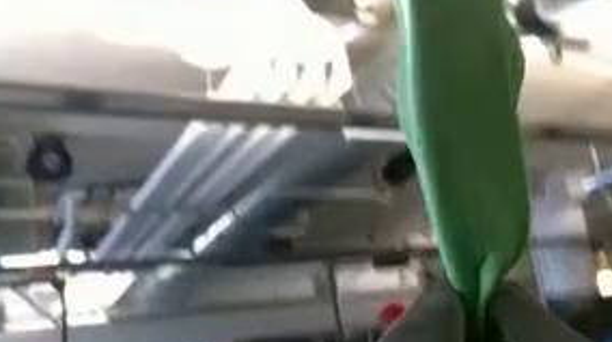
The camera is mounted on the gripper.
> Estimate the real-world distance between the spot at pixel (24,209) and the spot at pixel (296,252).
It's about 2.1 m.
> Of the spot at pixel (302,5) and the spot at pixel (46,233), which is a longer way from the camera?
The more distant is the spot at pixel (46,233).
> Range to the spot at pixel (296,252)?
5.8 m.
> Need the closer of the spot at pixel (24,209) and the spot at pixel (449,315) to the camera.
the spot at pixel (449,315)
> i need the depth for the spot at pixel (283,108)
That's 3.6 m.
> If you measured straight from the spot at pixel (302,5) to the spot at pixel (449,315) with a ruler, what would you get?
roughly 3.2 m
